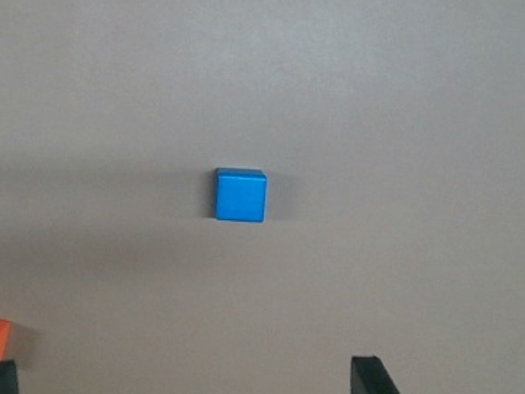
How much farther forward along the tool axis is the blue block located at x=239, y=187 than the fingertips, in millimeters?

approx. 416 mm

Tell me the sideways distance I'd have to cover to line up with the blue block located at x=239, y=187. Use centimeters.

right: 3.3 cm

